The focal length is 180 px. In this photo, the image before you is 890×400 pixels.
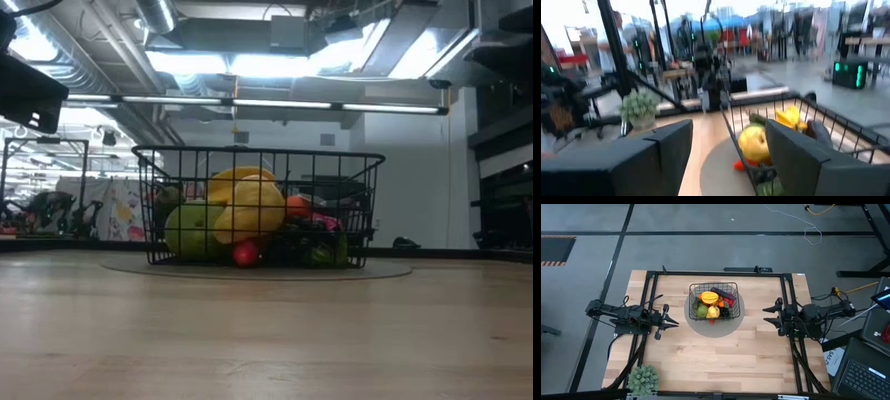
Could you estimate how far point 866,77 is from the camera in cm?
323.4

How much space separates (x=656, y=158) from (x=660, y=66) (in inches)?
107.60

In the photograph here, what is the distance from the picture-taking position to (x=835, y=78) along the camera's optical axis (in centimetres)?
355.8

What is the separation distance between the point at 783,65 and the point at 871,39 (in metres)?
2.50

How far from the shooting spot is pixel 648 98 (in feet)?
2.23

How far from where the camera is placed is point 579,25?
10.415 ft

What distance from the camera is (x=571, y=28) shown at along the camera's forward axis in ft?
10.35

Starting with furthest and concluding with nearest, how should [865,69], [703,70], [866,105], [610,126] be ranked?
[865,69] > [866,105] > [610,126] > [703,70]

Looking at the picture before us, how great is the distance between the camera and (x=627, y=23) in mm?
2838

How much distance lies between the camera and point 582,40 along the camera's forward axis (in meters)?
3.24

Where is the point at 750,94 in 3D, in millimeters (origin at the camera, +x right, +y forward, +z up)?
(176, 908, 14)

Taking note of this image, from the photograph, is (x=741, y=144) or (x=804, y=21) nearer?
(x=741, y=144)

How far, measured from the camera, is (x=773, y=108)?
2.350ft

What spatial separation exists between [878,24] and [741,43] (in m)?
3.01

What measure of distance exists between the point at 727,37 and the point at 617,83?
15.031ft

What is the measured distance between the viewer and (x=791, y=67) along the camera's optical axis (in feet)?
17.06

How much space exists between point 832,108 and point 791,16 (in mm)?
3417

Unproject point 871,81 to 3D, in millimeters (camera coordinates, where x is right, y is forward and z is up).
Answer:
(3011, 3393, 316)

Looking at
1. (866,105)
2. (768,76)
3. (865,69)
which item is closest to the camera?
(866,105)

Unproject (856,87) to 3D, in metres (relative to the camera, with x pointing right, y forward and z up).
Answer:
(2.586, 3.219, 0.199)

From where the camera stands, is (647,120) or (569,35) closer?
(647,120)

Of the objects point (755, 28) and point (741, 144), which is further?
point (755, 28)

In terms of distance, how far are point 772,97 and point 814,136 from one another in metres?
0.48
